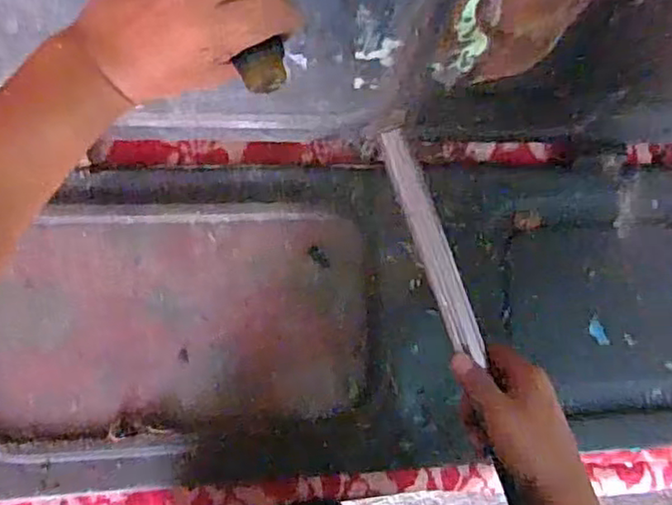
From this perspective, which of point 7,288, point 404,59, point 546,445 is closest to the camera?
point 546,445

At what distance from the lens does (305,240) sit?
755mm

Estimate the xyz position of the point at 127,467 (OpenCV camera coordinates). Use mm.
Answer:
(-226, 233, 685)

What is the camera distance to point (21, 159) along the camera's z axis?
0.37 m

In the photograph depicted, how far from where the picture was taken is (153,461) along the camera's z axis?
69.4cm

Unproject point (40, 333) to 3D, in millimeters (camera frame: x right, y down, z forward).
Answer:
(-315, 87, 687)

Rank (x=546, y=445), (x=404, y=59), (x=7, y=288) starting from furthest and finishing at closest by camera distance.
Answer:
(x=7, y=288) → (x=404, y=59) → (x=546, y=445)

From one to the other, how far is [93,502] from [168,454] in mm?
99

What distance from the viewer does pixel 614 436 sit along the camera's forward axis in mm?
822

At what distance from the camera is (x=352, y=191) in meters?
0.76

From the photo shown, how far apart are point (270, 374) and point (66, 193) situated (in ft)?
0.97

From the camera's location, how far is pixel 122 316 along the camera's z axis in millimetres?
708

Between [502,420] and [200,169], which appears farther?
[200,169]

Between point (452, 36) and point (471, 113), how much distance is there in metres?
0.21

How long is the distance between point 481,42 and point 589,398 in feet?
1.52

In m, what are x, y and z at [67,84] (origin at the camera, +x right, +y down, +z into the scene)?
(-0.151, -0.093, 0.376)

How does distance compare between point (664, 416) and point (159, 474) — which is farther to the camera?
point (664, 416)

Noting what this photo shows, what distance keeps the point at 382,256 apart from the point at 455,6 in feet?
0.97

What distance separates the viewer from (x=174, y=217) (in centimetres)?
73.3

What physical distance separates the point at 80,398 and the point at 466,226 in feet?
1.61

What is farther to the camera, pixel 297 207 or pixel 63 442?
pixel 297 207

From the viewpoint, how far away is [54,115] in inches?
14.82

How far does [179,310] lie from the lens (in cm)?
71.5
